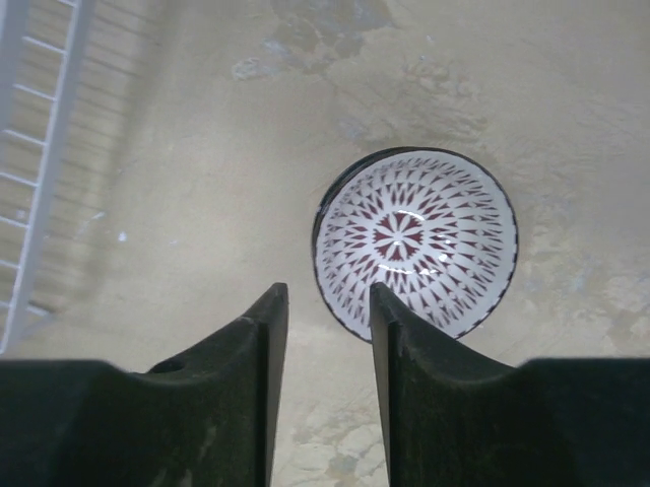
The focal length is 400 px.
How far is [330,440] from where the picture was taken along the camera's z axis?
341 mm

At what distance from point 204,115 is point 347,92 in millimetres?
102

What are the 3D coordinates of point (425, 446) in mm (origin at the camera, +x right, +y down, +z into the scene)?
(16, 35, 69)

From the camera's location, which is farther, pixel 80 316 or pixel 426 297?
pixel 80 316

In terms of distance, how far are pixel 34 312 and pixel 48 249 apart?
5.1cm

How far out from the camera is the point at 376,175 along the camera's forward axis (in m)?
0.234

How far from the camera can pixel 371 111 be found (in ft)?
0.935

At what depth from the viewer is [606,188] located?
30.9 centimetres

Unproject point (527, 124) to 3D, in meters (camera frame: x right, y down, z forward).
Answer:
(0.146, -0.093, 0.294)

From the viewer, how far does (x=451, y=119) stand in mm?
290

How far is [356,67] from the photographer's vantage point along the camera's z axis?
0.278 m

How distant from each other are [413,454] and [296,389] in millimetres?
267

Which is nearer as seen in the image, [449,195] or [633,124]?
[449,195]

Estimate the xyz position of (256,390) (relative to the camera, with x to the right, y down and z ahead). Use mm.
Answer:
(-17, 31, 88)

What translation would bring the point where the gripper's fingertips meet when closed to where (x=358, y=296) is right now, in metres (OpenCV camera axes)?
(0.018, 0.014, 0.102)

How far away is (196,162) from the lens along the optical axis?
0.934 feet

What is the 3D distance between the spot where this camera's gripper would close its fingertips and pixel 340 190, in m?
0.089

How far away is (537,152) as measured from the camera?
0.299 metres

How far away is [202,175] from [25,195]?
0.415 feet

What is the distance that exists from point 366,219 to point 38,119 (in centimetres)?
23.6

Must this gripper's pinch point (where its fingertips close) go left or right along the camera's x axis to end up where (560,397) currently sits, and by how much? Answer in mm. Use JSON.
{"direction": "right", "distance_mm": 20}

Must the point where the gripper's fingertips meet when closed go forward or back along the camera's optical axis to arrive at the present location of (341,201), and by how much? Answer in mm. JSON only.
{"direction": "forward", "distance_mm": 83}

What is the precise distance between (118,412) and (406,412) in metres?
0.057

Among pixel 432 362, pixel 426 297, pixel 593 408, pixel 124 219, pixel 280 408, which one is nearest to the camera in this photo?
pixel 593 408

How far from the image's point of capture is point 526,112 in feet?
0.959

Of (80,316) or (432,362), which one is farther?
(80,316)

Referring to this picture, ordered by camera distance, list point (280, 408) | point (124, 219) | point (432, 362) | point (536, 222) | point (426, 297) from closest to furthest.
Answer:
point (432, 362), point (426, 297), point (124, 219), point (536, 222), point (280, 408)
